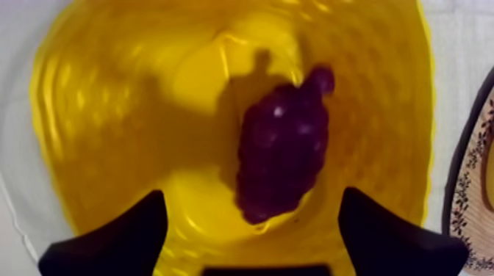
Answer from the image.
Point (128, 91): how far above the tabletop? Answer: 3.3cm
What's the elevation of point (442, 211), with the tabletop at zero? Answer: 0.0cm
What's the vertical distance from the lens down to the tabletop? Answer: 22.2cm
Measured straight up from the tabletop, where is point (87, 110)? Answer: 7.5cm
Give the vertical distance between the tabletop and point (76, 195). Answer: 10.2cm
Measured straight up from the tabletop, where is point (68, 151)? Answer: 9.8cm
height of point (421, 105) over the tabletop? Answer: 10.8cm
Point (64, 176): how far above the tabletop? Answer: 10.6cm
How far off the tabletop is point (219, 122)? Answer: 0.0cm
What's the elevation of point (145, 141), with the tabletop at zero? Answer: 2.2cm
